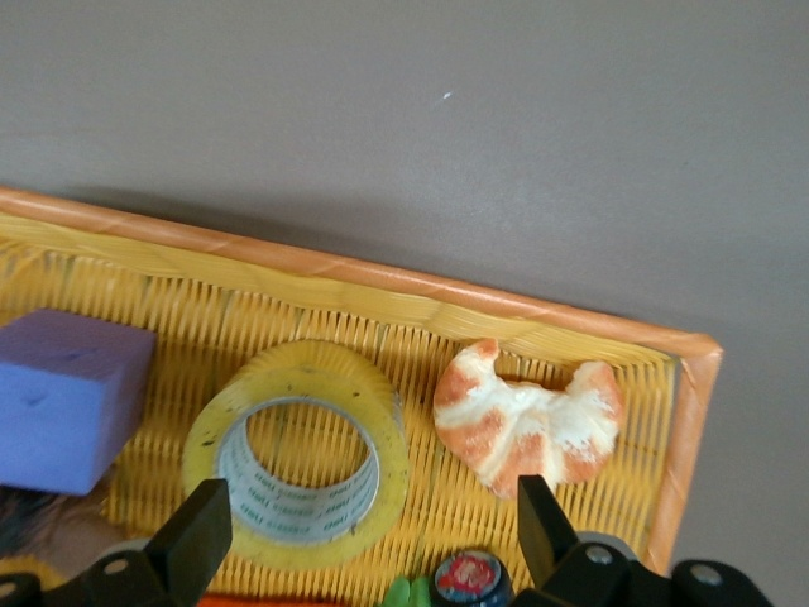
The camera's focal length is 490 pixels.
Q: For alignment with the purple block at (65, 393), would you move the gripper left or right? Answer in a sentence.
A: With the gripper as reference, the purple block at (65, 393) sits to the left.
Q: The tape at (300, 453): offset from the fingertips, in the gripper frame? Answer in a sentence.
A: Using the gripper's own axes, the move from the fingertips to the tape at (300, 453) is 5.3 cm left, 4.4 cm down and 12.7 cm forward.
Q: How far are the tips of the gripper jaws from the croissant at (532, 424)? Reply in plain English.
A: Straight-line range from the fingertips to the croissant at (532, 424): 11.4 cm.
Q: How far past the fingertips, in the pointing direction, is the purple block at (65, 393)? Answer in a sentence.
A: Along the gripper's pointing direction, the purple block at (65, 393) lies ahead of the fingertips by 4.9 cm.
